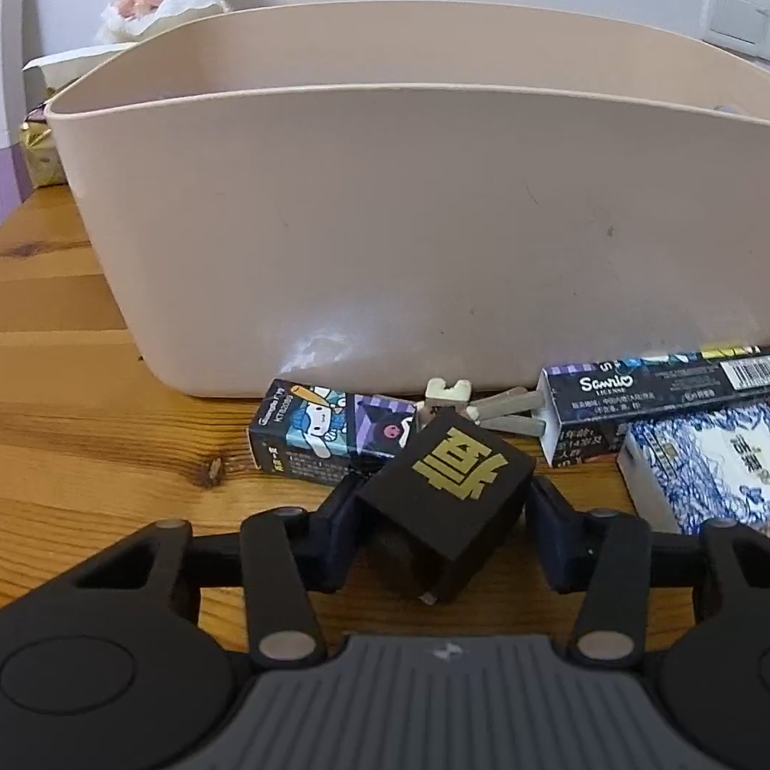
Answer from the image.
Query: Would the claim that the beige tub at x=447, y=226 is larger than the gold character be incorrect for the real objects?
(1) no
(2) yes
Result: 1
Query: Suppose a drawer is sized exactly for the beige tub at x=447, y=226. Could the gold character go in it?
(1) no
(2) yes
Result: 2
